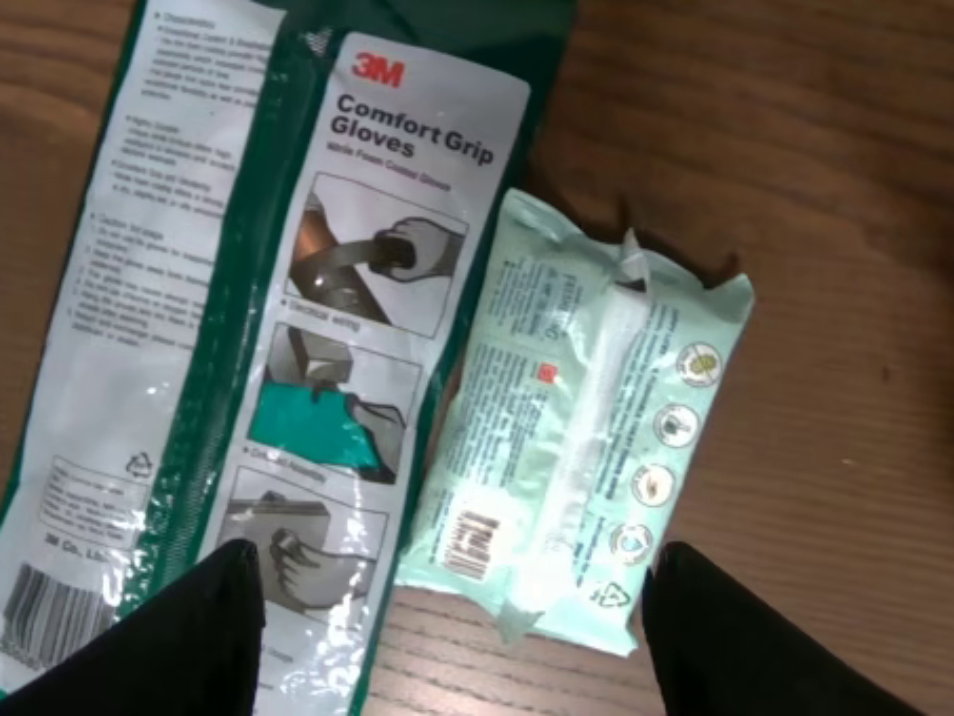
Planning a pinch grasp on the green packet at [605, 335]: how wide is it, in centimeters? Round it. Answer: The breadth of the green packet at [605, 335] is about 7 centimeters.
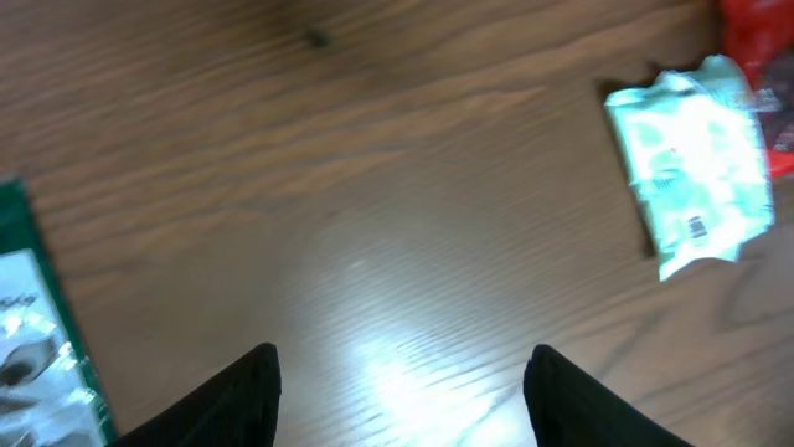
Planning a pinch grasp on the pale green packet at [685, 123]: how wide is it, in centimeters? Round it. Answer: The breadth of the pale green packet at [685, 123] is about 9 centimeters.
